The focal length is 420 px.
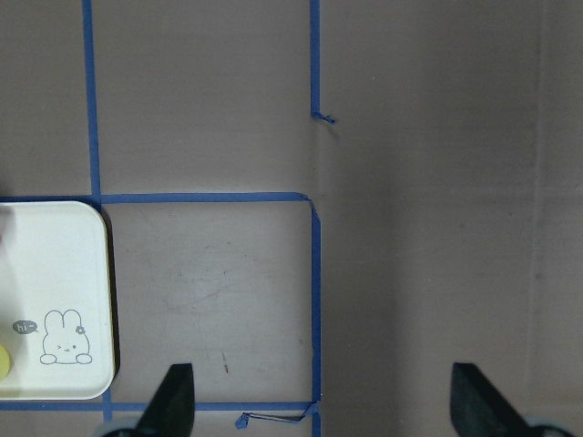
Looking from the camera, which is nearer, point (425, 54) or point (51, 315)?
point (425, 54)

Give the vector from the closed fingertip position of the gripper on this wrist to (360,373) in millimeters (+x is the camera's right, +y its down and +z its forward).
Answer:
(62, 119, 318)

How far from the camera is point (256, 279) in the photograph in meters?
0.47

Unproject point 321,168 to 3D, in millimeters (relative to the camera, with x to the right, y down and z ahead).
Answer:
(28, -53, 455)

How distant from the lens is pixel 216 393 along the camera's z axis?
0.48 m

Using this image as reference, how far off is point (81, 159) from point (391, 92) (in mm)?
341

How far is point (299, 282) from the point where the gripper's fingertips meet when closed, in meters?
0.31

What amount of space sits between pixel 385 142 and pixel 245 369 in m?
0.30

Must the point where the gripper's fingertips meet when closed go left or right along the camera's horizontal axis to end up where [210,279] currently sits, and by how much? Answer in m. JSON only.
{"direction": "left", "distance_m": 0.106}

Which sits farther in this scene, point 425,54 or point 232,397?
point 232,397

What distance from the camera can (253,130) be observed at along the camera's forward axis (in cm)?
45.2

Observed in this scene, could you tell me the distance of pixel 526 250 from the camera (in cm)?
46.4

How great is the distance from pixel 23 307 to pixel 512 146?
0.57 metres

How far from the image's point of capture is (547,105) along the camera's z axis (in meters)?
0.45

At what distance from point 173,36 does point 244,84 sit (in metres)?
0.09

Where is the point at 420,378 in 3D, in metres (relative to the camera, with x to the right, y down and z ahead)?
(0.142, 0.183, 0.479)

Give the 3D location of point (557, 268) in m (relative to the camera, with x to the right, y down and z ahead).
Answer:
(0.290, 0.056, 0.466)

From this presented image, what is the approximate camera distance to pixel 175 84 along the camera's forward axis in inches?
17.63

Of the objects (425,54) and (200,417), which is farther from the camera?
(200,417)

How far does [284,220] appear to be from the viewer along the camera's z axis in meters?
0.46

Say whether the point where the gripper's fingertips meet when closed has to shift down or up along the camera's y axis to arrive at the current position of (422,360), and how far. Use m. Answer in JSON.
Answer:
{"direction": "down", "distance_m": 0.104}

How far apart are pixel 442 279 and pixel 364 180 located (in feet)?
0.46

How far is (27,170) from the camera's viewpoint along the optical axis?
0.46m

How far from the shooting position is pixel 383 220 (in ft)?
1.51

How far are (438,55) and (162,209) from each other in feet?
1.11
